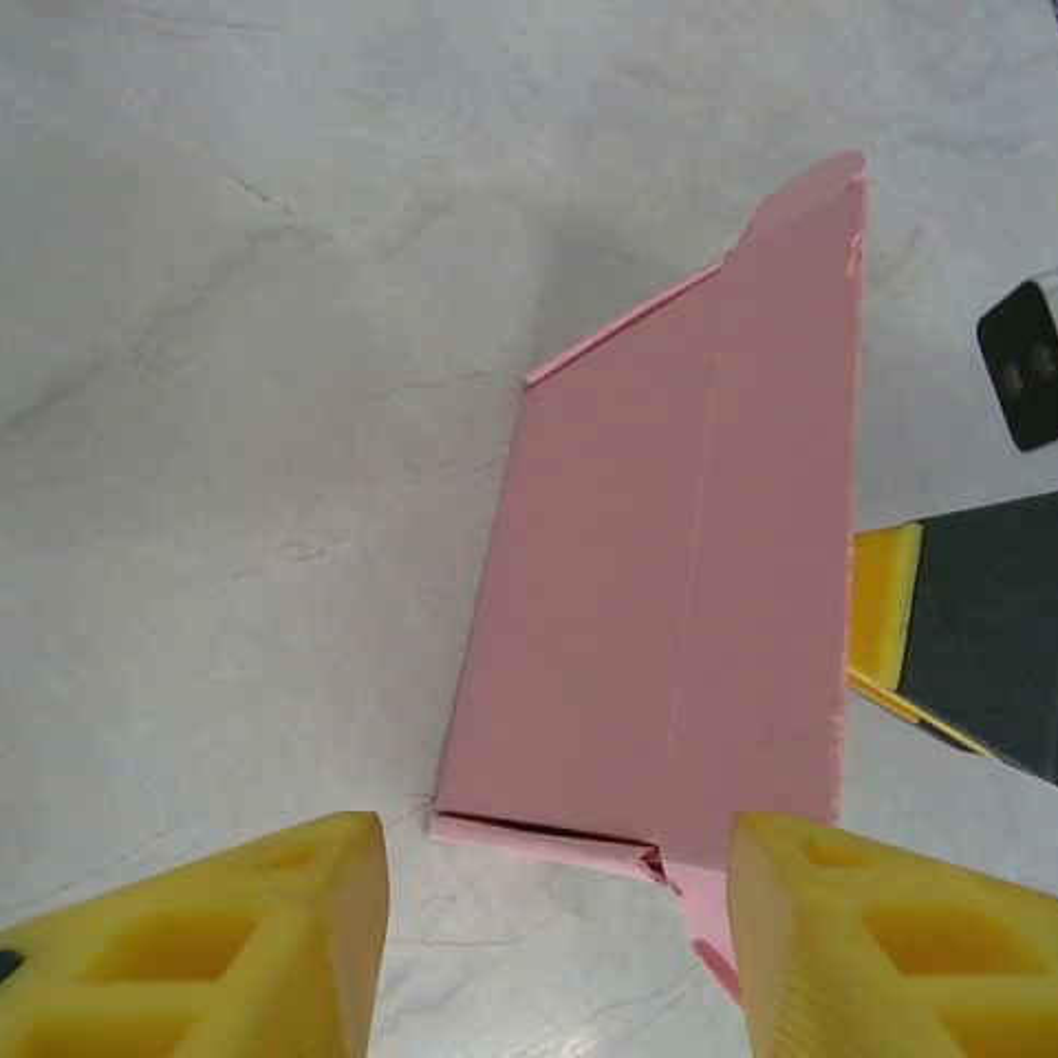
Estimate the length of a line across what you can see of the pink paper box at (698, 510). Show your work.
True size ≈ 16.3 cm
Edges: (622, 870), (763, 204)
Size in pixels = sqrt((763 - 622)^2 + (870 - 204)^2) = 681 px
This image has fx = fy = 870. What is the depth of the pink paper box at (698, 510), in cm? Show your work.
Distance = focal length * true size / size in pixels = 870 * 16.3 / 681 = 20.8 cm
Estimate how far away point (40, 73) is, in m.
0.241
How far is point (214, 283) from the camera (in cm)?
25.5
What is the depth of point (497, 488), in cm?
29.0
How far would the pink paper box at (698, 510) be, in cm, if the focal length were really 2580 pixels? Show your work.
Distance = focal length * true size / size in pixels = 2580 * 16.3 / 681 = 61.8 cm
